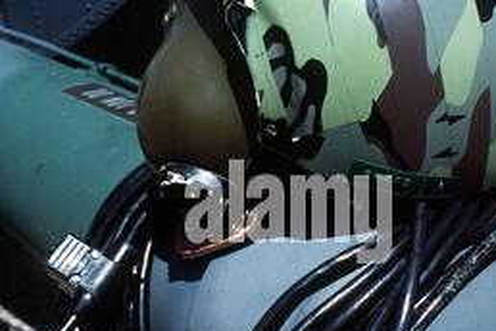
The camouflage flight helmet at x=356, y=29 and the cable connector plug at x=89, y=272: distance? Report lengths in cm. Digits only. 26.3
